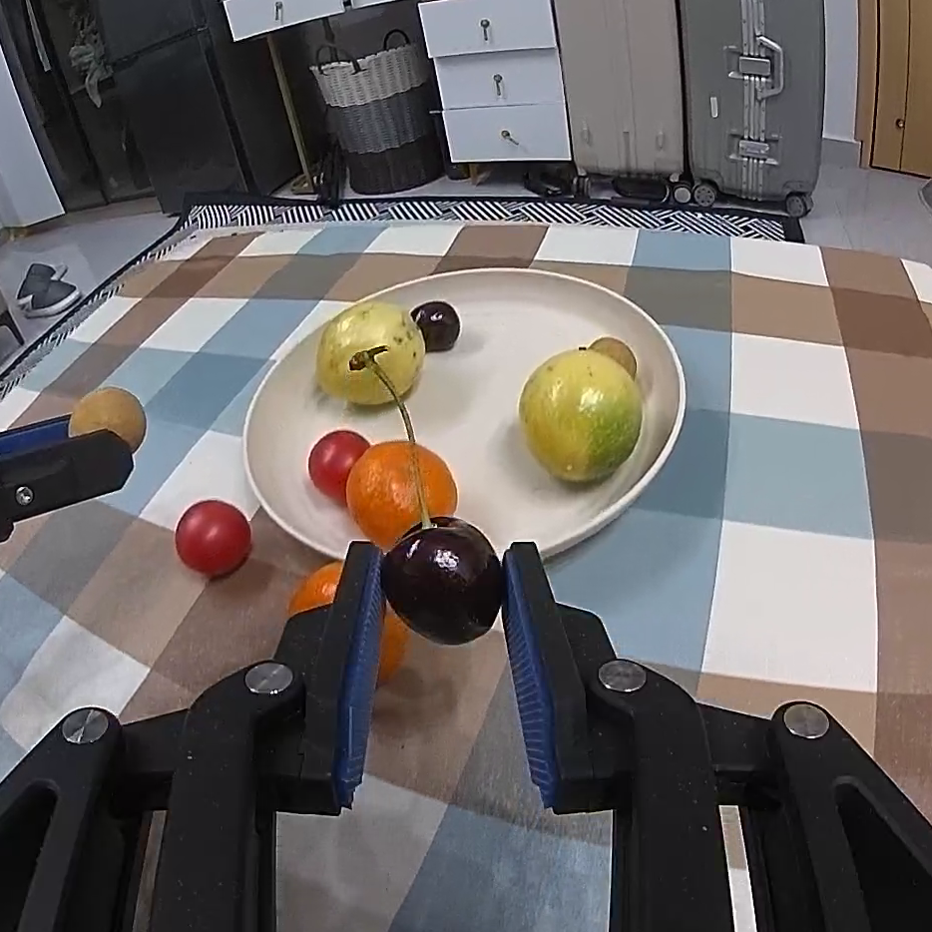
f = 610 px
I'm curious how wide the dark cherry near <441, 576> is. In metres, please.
0.024
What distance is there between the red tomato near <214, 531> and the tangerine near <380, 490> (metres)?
0.074
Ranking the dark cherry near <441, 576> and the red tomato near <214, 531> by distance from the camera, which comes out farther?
red tomato
